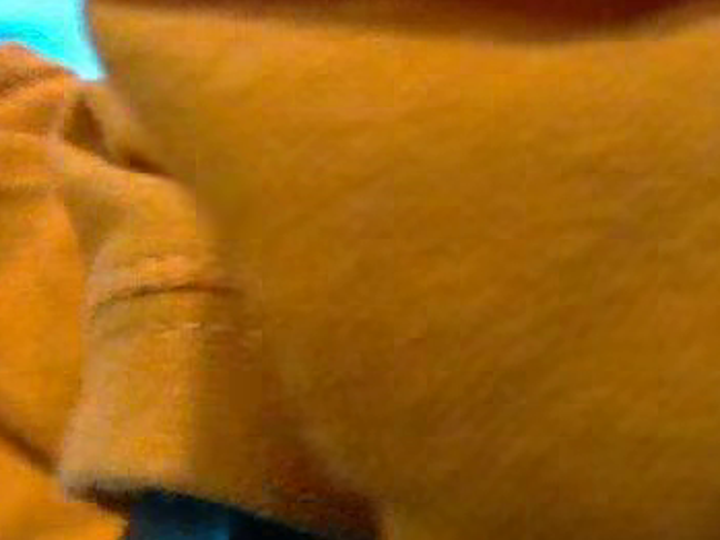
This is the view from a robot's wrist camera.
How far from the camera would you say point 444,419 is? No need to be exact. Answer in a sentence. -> The estimated depth of point 444,419 from the camera is 0.06 m.
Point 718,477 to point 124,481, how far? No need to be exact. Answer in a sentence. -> A string stretched from point 718,477 to point 124,481 would measure 0.04 m.
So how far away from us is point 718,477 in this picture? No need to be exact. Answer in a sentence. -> The distance from the camera to point 718,477 is 0.06 m.
